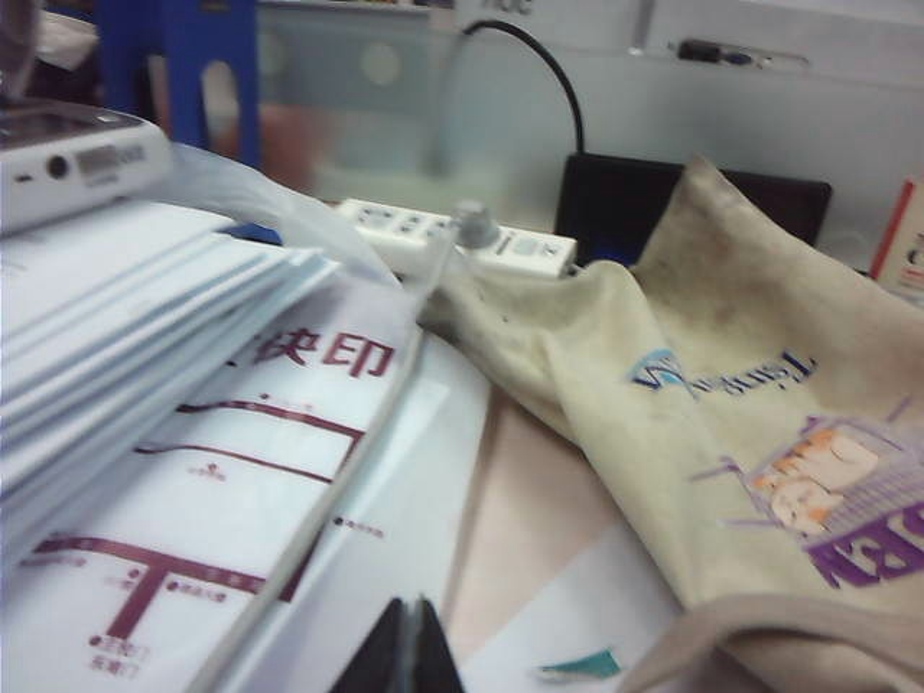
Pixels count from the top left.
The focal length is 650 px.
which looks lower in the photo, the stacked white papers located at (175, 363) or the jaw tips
the jaw tips
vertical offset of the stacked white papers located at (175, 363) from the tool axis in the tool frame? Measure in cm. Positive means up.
-7
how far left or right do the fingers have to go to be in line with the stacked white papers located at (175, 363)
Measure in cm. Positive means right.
-13
